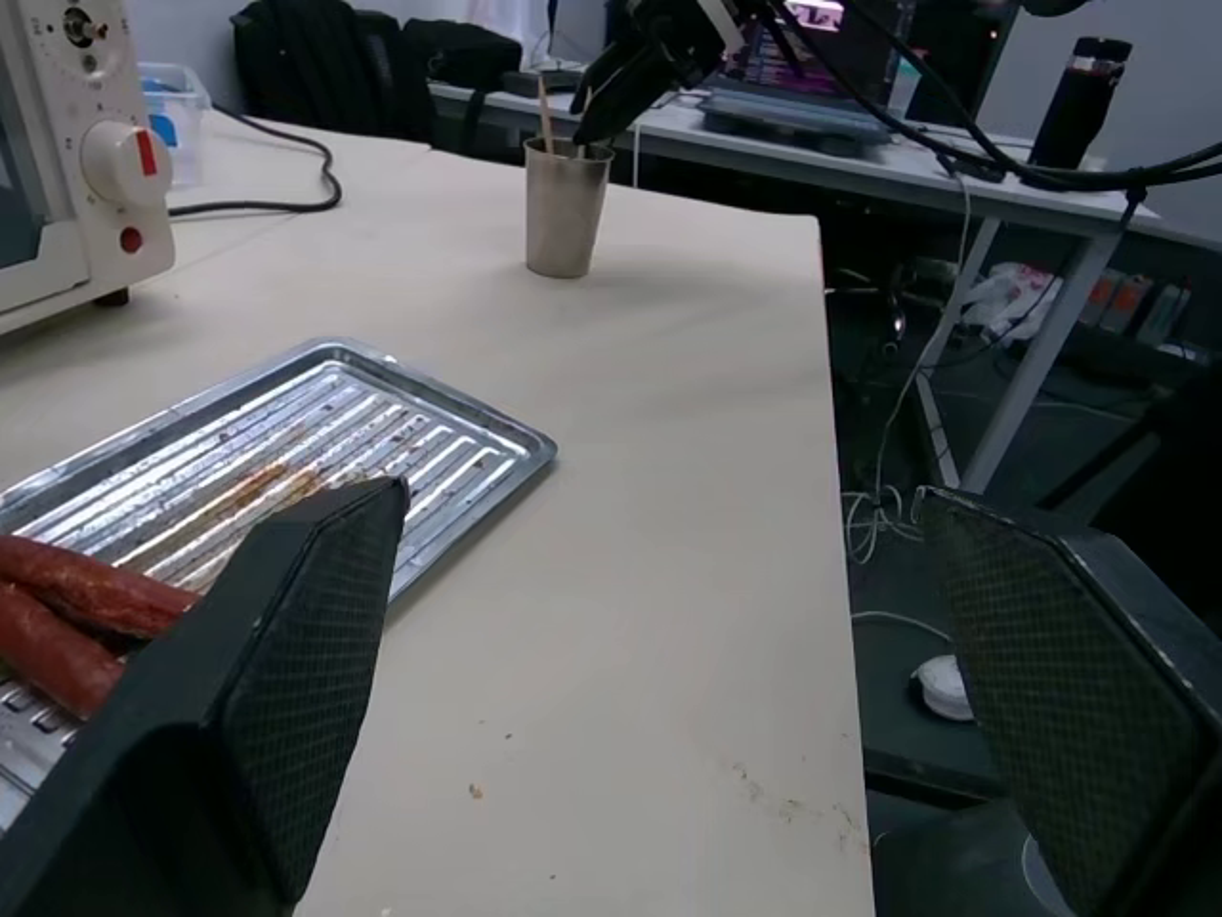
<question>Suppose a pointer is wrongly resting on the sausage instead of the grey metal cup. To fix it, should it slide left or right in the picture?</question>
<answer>Right</answer>
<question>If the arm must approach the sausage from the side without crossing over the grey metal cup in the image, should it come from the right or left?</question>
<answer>Left</answer>
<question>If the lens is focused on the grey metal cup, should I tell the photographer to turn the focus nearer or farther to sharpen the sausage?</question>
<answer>Nearer</answer>
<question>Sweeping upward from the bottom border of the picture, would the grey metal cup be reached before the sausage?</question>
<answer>No</answer>
